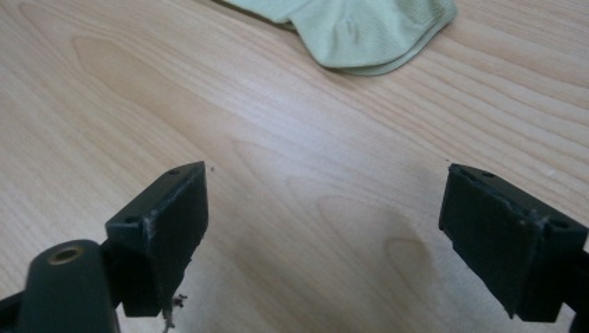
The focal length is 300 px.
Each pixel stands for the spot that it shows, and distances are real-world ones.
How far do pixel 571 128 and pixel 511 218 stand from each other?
0.319 feet

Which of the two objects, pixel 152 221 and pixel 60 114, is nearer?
pixel 152 221

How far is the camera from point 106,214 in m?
0.123

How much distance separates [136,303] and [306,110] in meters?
0.101

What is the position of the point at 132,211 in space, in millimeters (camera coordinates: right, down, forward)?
(-35, 10, 65)

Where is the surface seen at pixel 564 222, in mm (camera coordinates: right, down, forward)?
(54, 11, 60)

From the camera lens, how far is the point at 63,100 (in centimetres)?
15.3

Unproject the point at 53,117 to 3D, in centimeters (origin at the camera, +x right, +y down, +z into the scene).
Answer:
(-11.9, -2.4, 14.8)

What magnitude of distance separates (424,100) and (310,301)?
0.330 feet

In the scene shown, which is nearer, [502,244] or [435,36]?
[502,244]

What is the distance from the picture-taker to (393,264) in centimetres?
10.8

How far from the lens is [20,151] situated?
5.52 inches

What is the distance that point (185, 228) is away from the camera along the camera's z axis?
80mm

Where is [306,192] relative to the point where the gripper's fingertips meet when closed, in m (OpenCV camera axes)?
(-0.004, 0.004, 0.010)

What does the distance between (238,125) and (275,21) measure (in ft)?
0.220

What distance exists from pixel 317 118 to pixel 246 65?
0.050 m

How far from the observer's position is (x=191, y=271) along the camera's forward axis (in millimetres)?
111

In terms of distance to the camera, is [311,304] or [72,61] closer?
[311,304]

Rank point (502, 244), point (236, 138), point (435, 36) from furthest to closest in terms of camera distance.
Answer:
1. point (435, 36)
2. point (236, 138)
3. point (502, 244)

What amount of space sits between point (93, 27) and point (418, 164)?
19.8 cm

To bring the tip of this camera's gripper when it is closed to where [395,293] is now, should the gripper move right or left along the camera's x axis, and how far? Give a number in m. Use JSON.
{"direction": "right", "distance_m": 0.026}

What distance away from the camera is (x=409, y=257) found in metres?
0.109

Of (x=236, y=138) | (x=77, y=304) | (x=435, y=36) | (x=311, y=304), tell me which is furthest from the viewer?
(x=435, y=36)

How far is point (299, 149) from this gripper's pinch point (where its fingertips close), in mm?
25

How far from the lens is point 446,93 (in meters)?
0.140

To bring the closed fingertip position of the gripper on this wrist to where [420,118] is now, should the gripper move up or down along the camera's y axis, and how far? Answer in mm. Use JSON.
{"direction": "up", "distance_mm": 28}

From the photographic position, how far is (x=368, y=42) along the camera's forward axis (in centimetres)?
15.1
